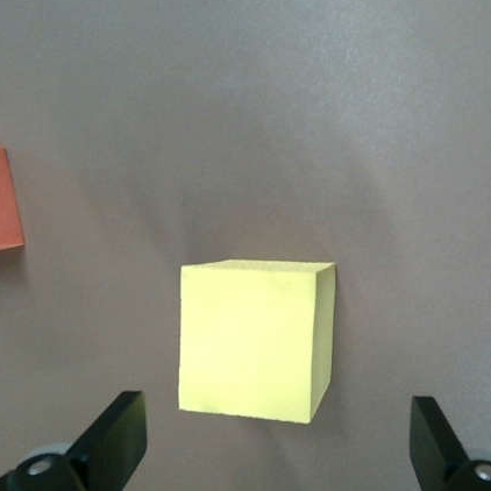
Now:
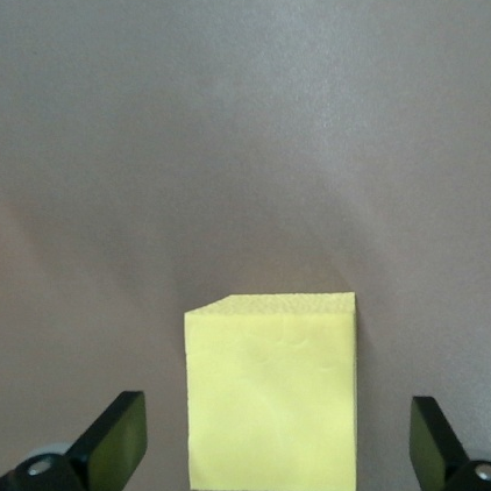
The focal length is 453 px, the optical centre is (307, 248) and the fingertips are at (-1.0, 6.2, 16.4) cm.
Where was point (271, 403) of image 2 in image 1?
[246, 343]
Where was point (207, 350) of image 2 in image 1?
[198, 297]
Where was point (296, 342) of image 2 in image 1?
[268, 294]
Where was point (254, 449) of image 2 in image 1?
[230, 380]
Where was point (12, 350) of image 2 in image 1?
[50, 296]
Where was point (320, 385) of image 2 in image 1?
[285, 331]
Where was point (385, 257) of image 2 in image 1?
[364, 234]
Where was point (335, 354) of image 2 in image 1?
[299, 305]
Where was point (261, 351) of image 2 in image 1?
[240, 301]
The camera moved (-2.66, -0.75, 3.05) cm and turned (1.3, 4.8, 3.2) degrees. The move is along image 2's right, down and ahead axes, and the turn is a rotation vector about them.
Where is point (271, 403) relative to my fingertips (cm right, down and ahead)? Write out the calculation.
Same point in image 1: (246, 343)
Lens distortion: small
Without the rotation = (246, 343) rotated by (-1.3, -4.8, -3.2) degrees = (212, 360)
Parallax in x = 212 − 271 = -59 px
Pixels from centre = 212 − 307 = -95 px
Depth = (focal length × move right − pixels from centre × move ahead) / parallax = (453 × (-2.66) − (-95) × 3.05) / (-59) = (-1204.98 − (-289.75)) / (-59) = -915.23 / (-59) = 15.5 cm
Right of the camera = (x − centre x) × depth / focal length = (271 − 307) × 15.5 / 453 = -1.2 cm
Down from the camera = (y − centre y) × depth / focal length = (403 − 248) × 15.5 / 453 = 5.3 cm
Offset = (right, down, depth) − fingertips = (-1.2, 5.3, 15.5) − (-1.0, 6.2, 16.4) = (-0.2, -0.9, -0.9) cm
Between the fingers? maybe
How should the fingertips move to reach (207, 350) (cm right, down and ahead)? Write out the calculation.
Same point in image 1: (198, 297)
Lens distortion: small
Without the rotation = (198, 297) rotated by (-1.3, -4.8, -3.2) degrees = (160, 316)
Parallax in x = 160 − 207 = -47 px
Pixels from centre = 160 − 307 = -147 px
Depth = (focal length × move right − pixels from centre × move ahead) / parallax = (453 × (-2.66) − (-147) × 3.05) / (-47) = (-1204.98 − (-448.35)) / (-47) = -756.63 / (-47) = 16.1 cm
Right of the camera = (x − centre x) × depth / focal length = (207 − 307) × 16.1 / 453 = -3.6 cm
Down from the camera = (y − centre y) × depth / focal length = (350 − 248) × 16.1 / 453 = 3.6 cm
Offset = (right, down, depth) − fingertips = (-3.6, 3.6, 16.1) − (-1.0, 6.2, 16.4) = (-2.6, -2.6, -0.3) cm
Between the fingers? no
